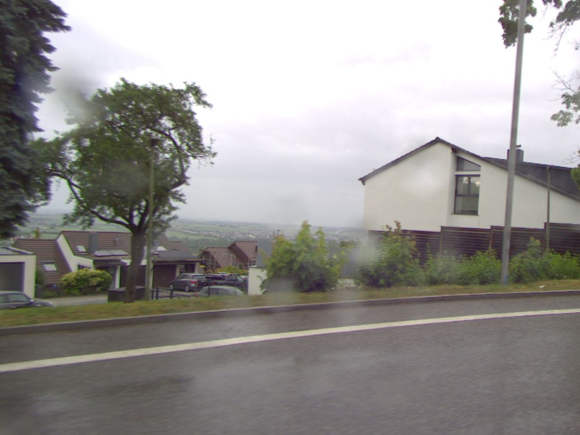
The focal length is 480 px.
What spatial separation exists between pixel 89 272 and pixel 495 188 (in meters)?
31.5

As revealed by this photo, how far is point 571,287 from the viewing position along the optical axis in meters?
9.27

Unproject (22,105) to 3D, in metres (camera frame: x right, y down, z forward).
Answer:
(-6.26, -2.54, 12.41)

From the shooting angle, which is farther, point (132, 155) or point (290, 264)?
point (132, 155)

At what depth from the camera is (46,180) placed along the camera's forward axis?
65.3 feet

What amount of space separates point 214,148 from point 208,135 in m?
0.55

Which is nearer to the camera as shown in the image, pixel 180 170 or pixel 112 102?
pixel 112 102

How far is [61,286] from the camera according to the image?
38445mm

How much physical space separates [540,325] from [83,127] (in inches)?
601

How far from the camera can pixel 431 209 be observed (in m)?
26.2

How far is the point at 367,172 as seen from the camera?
2906 cm

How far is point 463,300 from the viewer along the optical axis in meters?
7.94

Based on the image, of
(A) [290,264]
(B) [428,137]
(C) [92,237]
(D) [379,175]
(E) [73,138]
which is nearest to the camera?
(A) [290,264]

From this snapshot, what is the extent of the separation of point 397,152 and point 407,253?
1782cm

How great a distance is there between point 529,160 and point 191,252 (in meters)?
34.0

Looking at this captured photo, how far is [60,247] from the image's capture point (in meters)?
48.6

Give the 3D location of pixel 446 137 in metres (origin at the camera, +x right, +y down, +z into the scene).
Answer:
(8.63, -4.22, 25.42)

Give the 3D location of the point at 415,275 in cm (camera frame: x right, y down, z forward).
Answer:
(271, 120, 998)

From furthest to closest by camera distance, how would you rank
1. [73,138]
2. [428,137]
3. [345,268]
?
[428,137] > [73,138] > [345,268]

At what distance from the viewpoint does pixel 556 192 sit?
22303 millimetres

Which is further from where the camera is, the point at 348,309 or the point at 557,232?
the point at 557,232

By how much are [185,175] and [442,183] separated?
15.1m

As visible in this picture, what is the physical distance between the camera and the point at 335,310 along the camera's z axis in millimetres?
7338
